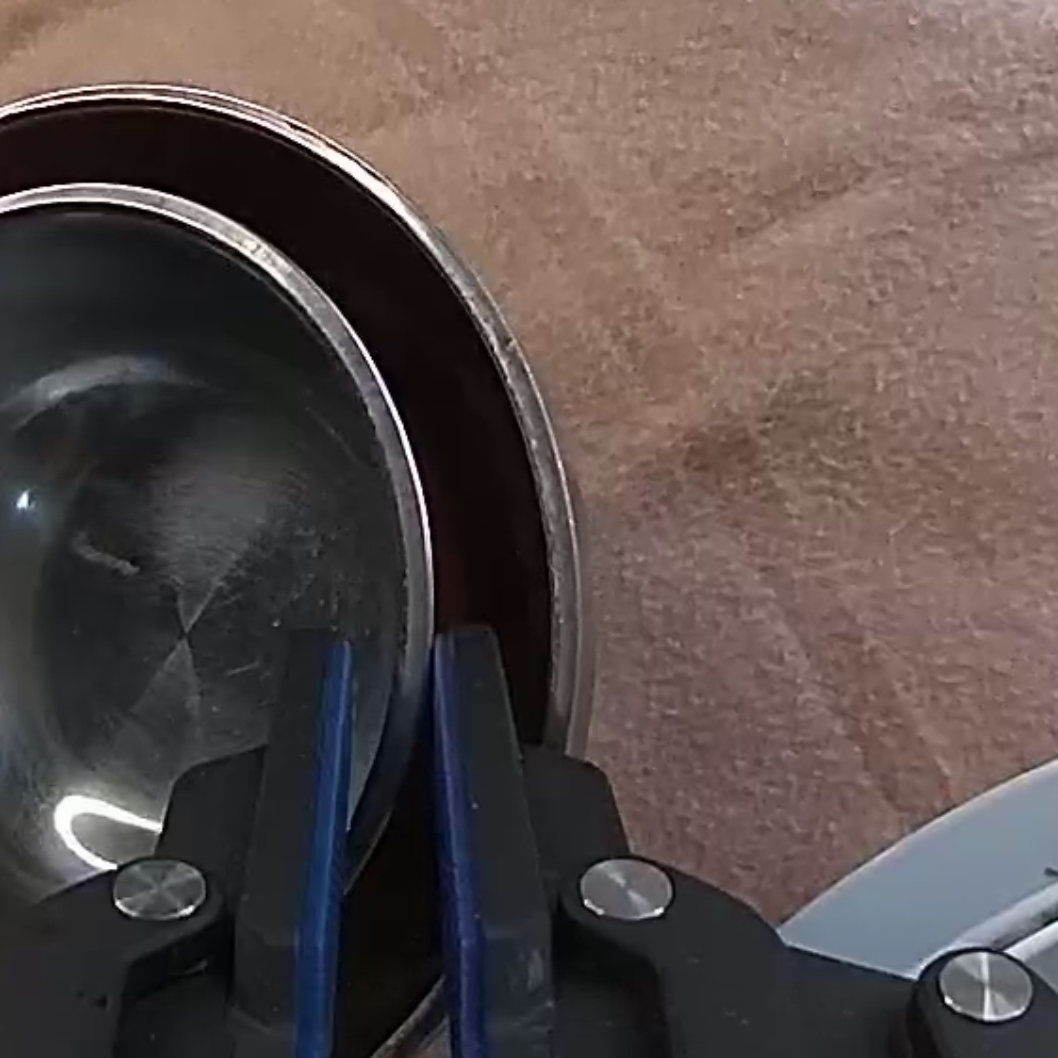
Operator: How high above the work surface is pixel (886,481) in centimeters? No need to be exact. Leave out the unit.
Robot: 0
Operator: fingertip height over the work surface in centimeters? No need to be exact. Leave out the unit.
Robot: 6
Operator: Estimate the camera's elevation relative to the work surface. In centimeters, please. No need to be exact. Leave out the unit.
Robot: 19
